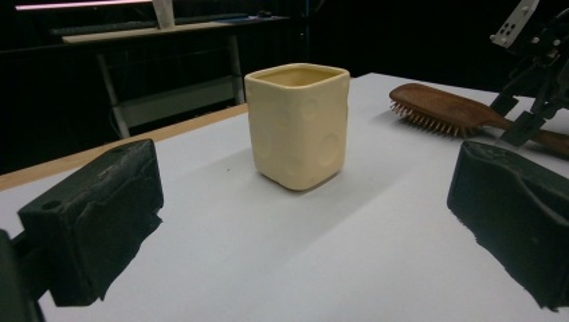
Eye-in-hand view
Q1. Do you know how wide the cup at (295, 91) is? Roughly is fine. Tell me briefly.
A1. The estimated width of the cup at (295, 91) is 10 cm.

Q2. The cup at (295, 91) from the brush at (447, 113), distance? Roughly is fine. Answer in a sentence.
A2. A straight line from the cup at (295, 91) to the brush at (447, 113) would be 25 cm long.

Q3. closest to cam between the cup at (295, 91) and the brush at (447, 113)? Answer in a sentence.
A3. Of the cup at (295, 91) and the brush at (447, 113), nearest the camera position is the cup.

